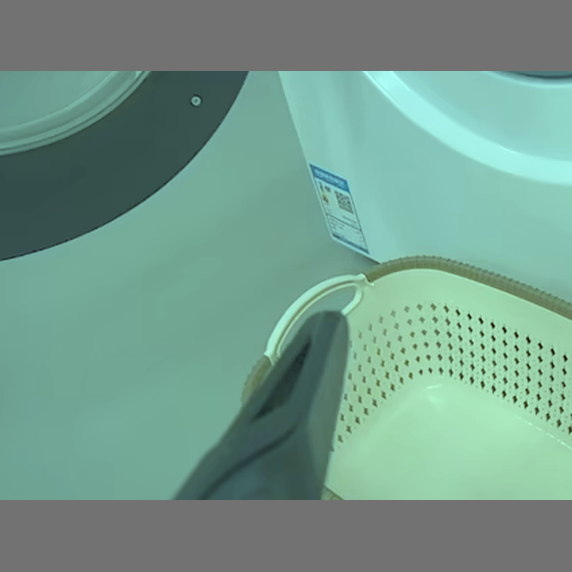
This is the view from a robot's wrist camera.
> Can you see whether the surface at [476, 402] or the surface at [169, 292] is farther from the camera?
The surface at [169, 292]
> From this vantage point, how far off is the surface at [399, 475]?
About 56.6 centimeters
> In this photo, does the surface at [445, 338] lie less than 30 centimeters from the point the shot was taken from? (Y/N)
N
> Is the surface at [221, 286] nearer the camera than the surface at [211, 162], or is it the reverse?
The surface at [221, 286]
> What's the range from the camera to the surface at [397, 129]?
About 57.0 centimeters
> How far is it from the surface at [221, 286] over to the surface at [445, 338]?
About 32.3 centimeters
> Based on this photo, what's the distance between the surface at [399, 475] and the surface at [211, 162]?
About 64.7 centimeters
